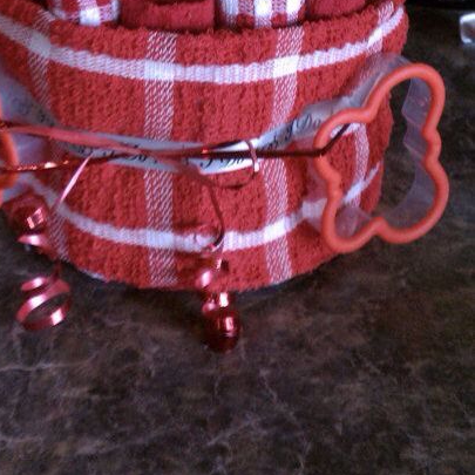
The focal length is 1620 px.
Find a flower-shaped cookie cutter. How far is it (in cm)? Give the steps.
Pixel: (416, 143)
Endpoints: (358, 249), (407, 61)
Size in the image = sqrt((407 - 358)^2 + (249 - 61)^2) = 194 px
Physical size: about 10.5 cm
Distance = focal length * physical size / size in the image = 1620 * 10.5 / 194 = 87.7 cm
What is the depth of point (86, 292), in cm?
94.2
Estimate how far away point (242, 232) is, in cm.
89.5
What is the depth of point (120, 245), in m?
0.91
